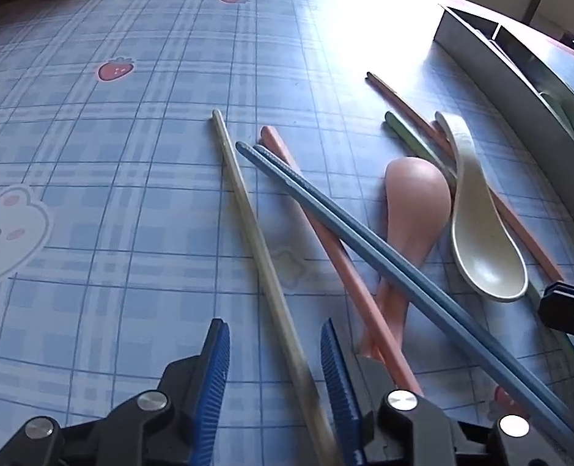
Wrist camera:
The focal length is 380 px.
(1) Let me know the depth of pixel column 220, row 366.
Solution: 104 mm
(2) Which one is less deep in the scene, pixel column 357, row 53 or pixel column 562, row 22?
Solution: pixel column 357, row 53
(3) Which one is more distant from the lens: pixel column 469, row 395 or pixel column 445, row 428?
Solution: pixel column 469, row 395
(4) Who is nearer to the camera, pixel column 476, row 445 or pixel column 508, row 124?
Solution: pixel column 476, row 445
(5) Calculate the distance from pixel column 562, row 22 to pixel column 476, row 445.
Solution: 1849 mm
